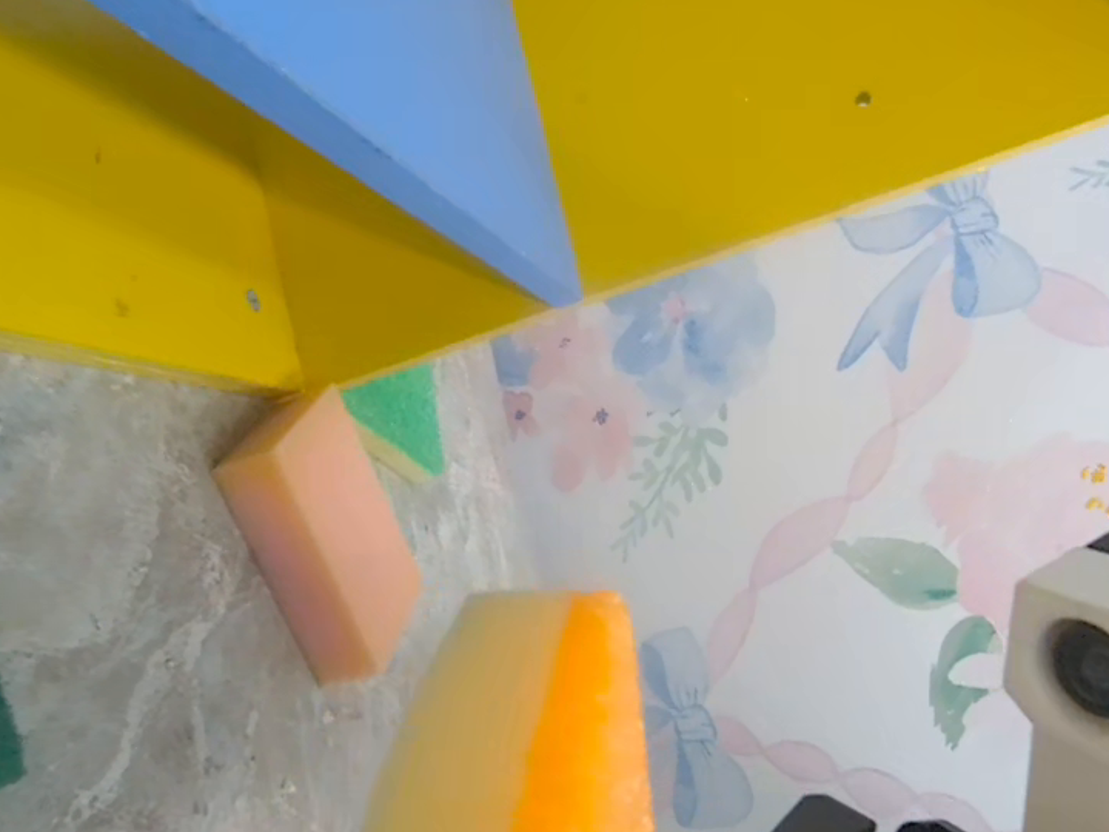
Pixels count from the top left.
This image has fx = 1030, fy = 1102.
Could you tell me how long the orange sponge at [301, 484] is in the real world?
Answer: 107 millimetres
